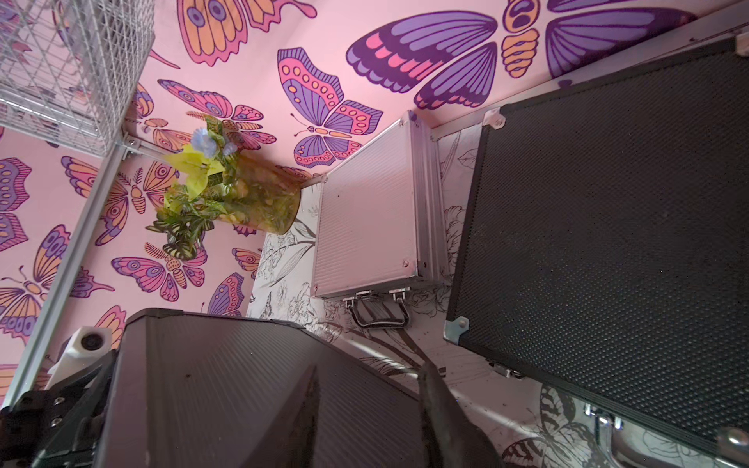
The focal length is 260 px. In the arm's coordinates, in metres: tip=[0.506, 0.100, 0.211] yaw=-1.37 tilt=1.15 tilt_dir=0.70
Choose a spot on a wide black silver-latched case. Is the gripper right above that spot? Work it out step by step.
Wide black silver-latched case: pixel (608, 222)
Going straight down, the gripper lands at: (518, 377)
Gap right in the picture: about 0.075 m
Gap up in the picture: about 0.081 m
Picture right, in the arm's axes = (cos(yaw), sin(yaw)) = (cos(-1.37), sin(-1.37)) = (0.199, -0.980)
Picture up, in the arm's axes = (-sin(yaw), cos(yaw)) = (0.980, 0.199)
Move = gap right * picture right + gap up * picture up = 0.075 * (0.199, -0.980) + 0.081 * (0.980, 0.199) = (0.094, -0.057) m
Goal = tip + move = (0.506, 0.100) + (0.094, -0.057) = (0.600, 0.043) m
Distance to move = sqrt(0.094^2 + (-0.057)^2) = 0.110 m
Lined up (within 0.02 m)? 0.110 >= 0.02, so no
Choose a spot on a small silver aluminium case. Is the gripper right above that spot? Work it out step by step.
Small silver aluminium case: pixel (364, 215)
Going straight down, the gripper lands at: (518, 377)
Gap right in the picture: about -0.150 m
Gap up in the picture: about 0.177 m
Picture right, in the arm's axes = (cos(yaw), sin(yaw)) = (cos(-1.37), sin(-1.37)) = (0.199, -0.980)
Picture up, in the arm's axes = (-sin(yaw), cos(yaw)) = (0.980, 0.199)
Move = gap right * picture right + gap up * picture up = -0.150 * (0.199, -0.980) + 0.177 * (0.980, 0.199) = (0.144, 0.182) m
Goal = tip + move = (0.506, 0.100) + (0.144, 0.182) = (0.650, 0.282) m
Distance to move = sqrt(0.144^2 + 0.182^2) = 0.232 m
Lined up (within 0.02 m)? 0.232 >= 0.02, so no
